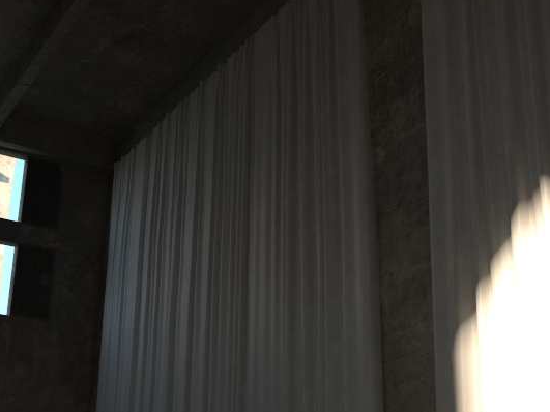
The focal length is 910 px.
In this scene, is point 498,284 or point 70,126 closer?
point 498,284

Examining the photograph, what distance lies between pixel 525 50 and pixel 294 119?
3946mm

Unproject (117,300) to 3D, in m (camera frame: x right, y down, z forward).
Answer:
(-2.73, 1.65, 15.69)

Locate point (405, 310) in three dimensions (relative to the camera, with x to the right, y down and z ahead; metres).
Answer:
(1.32, 1.06, 9.21)

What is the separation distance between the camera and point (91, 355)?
1658 cm

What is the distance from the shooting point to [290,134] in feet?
38.3

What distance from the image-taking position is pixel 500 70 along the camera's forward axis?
8.51 metres

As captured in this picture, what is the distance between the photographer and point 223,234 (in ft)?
41.7

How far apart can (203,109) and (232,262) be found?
3083mm

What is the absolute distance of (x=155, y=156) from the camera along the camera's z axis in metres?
15.6

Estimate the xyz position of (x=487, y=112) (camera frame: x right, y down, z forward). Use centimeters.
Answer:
(198, -87, 859)

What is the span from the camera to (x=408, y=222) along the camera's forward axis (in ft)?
31.2

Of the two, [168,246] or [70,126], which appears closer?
[168,246]

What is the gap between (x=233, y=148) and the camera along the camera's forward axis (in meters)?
13.0

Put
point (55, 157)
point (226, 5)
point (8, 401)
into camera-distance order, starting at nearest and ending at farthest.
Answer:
point (226, 5) < point (8, 401) < point (55, 157)

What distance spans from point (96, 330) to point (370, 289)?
852 cm

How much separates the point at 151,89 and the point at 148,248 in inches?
118

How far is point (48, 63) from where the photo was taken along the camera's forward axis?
1541cm

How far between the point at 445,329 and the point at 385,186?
2128 millimetres

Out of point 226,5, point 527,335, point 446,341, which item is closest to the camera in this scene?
point 527,335

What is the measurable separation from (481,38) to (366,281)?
2.71 metres

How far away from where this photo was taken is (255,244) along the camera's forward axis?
1188cm

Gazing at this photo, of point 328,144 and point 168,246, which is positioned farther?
point 168,246
